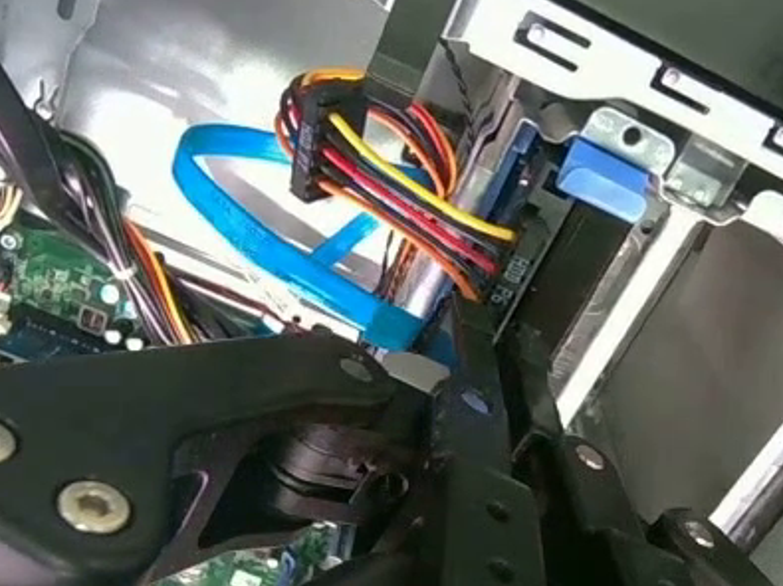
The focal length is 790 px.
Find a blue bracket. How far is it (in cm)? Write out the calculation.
Location: (603, 177)
Edge pixels: (564, 161), (647, 203)
Apparent size = sqrt((647 - 564)**2 + (203 - 161)**2) = 93 px
Actual size ~ 1.7 cm
Distance from the camera = focal length * actual size / apparent size = 790 * 1.7 / 93 = 14.4 cm
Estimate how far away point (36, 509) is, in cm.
6.6
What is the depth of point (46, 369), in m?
0.080
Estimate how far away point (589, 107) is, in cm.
14.3
